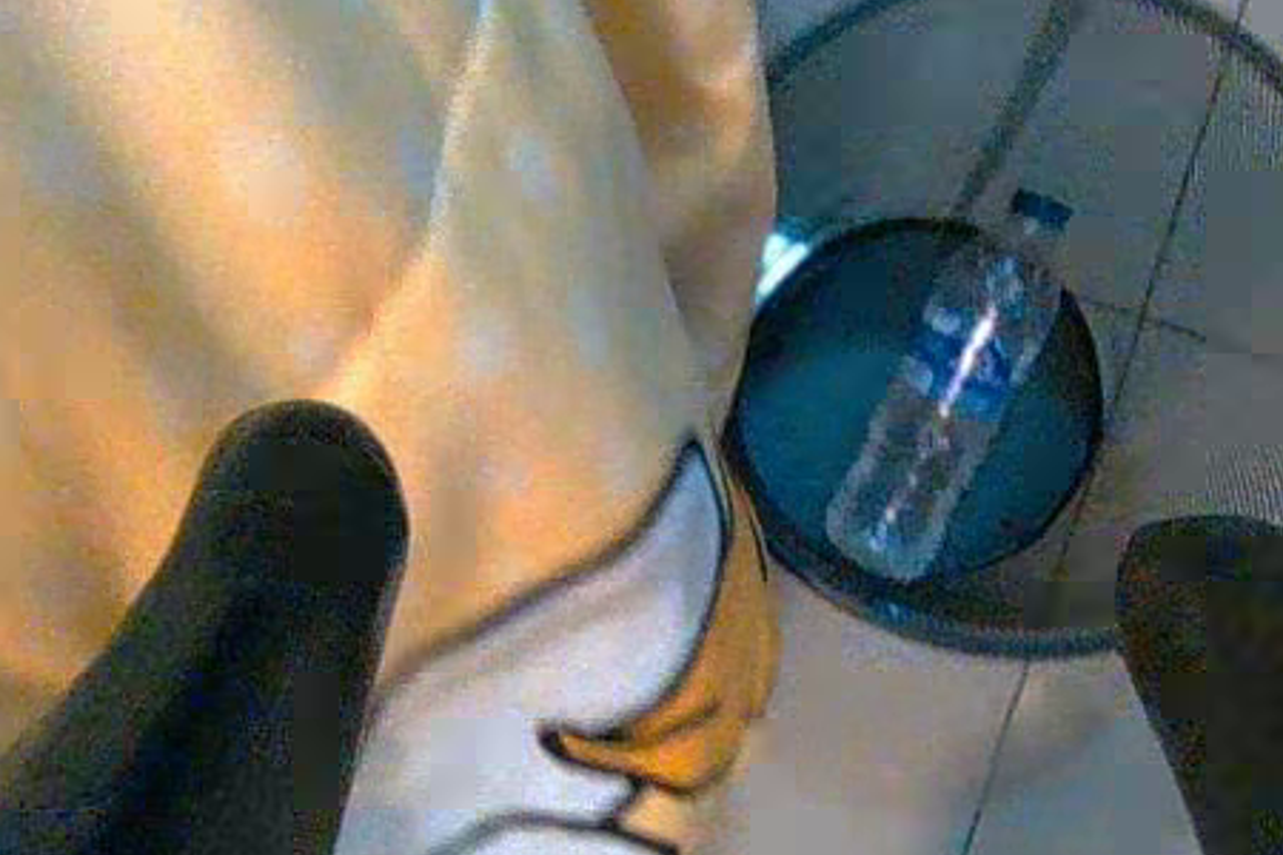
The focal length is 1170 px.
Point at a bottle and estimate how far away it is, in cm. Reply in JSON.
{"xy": [990, 309], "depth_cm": 56.4}
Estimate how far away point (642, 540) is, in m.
0.20
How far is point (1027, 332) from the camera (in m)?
0.57
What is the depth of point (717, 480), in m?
0.22
